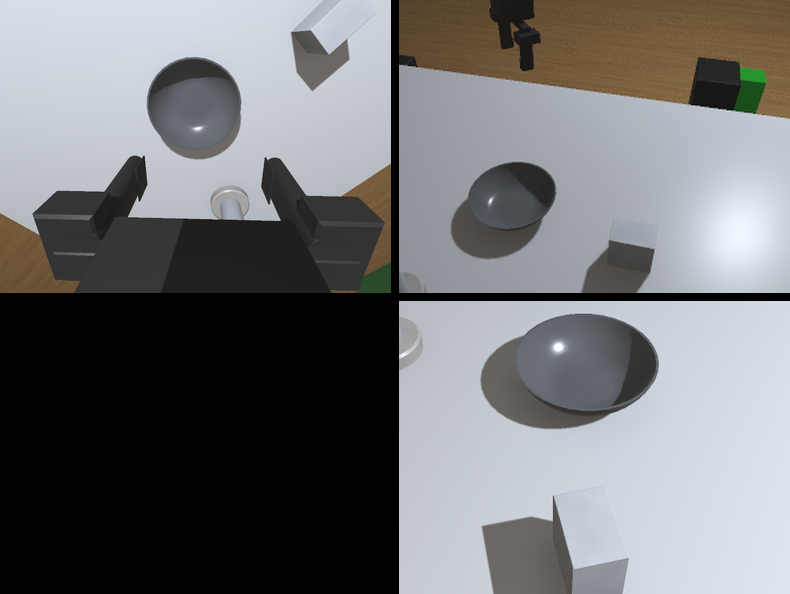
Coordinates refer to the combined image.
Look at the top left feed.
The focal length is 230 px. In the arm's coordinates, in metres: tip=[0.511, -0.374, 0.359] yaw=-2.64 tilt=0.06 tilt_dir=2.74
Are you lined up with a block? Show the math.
Block: at (332, 24)
Going straight down, the gripper lands at: (199, 80)
Error right in the picture ≈ 0.186 m
Error up in the picture ≈ 0.085 m
Picture right, in the arm's axes = (cos(yaw), sin(yaw)) = (cos(-2.64), sin(-2.64)) = (-0.877, -0.481)
Picture up, in the arm's axes = (-sin(yaw), cos(yaw)) = (0.481, -0.877)
Move = error right × picture right + error up × picture up = 0.186 × (-0.877, -0.481) + 0.085 × (0.481, -0.877) = (-0.122, -0.164) m
New position = tip + move = (0.511, -0.374) + (-0.122, -0.164) = (0.389, -0.538) m
Length of the move = √((-0.122)² + (-0.164)²) = 0.204 m
Lined up (within 0.02 m)? 0.204 ≥ 0.02, so no
